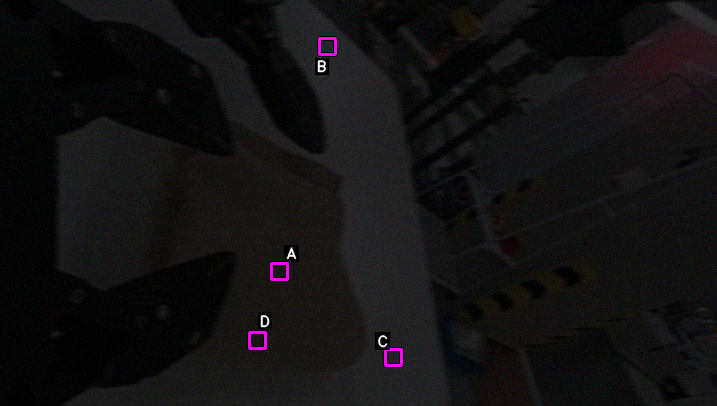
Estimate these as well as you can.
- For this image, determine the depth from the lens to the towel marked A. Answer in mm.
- About 287 millimeters
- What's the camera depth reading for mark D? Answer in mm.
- About 250 millimeters
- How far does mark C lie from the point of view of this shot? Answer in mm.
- About 389 millimeters
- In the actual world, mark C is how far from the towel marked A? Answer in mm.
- About 180 millimeters
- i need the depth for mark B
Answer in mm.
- About 671 millimeters
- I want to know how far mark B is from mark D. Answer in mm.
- About 567 millimeters
